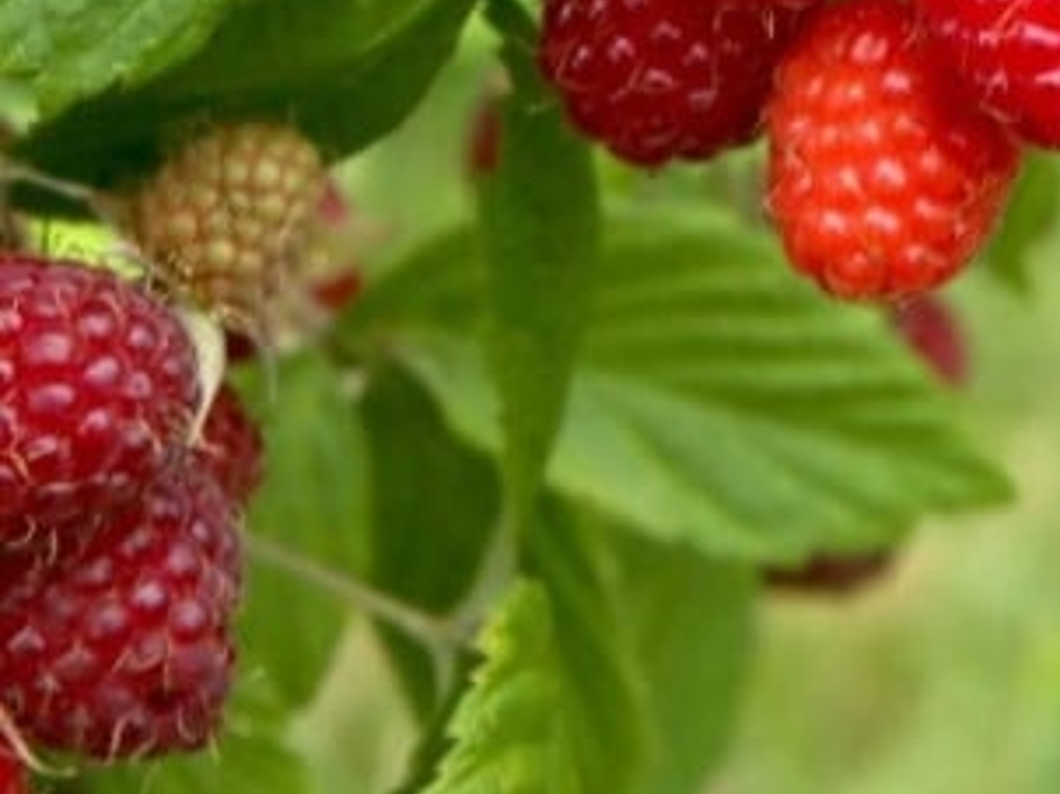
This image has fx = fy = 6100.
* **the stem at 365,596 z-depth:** 44.5 cm.
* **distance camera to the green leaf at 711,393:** 48.8 cm.
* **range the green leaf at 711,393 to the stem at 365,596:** 5.1 cm.
